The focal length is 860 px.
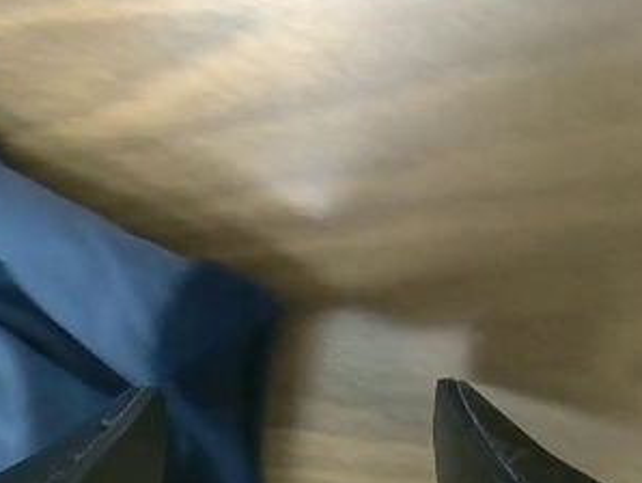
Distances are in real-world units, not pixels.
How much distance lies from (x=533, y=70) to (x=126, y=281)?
81mm

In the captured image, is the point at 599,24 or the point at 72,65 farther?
the point at 72,65

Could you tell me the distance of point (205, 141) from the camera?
0.163 metres

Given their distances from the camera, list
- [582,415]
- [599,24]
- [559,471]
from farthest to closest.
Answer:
[582,415] > [599,24] > [559,471]

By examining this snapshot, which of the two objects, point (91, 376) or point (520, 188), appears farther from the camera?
point (91, 376)

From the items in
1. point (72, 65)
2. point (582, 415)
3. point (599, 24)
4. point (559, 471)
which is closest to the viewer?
point (559, 471)

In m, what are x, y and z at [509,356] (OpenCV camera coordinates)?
(0.034, 0.021, 0.152)

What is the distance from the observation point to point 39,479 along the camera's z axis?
97 millimetres

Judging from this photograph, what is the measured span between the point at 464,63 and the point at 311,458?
0.093 metres

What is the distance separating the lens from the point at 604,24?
12.3cm

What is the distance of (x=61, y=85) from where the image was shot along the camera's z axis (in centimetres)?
17.3

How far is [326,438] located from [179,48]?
0.277 ft

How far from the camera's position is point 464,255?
14.8cm

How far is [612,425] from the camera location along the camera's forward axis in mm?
148

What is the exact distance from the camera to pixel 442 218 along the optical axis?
14.7 centimetres

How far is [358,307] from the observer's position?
0.532 feet

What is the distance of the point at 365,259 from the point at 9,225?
0.225 feet

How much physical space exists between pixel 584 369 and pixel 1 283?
119mm

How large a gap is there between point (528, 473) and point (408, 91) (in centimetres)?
6.8

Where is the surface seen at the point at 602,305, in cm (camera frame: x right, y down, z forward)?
(4.7, 1.1, 14.0)

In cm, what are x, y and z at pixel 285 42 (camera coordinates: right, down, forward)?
(-0.6, -3.4, 14.7)

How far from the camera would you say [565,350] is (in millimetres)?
146

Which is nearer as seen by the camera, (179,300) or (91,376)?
(179,300)
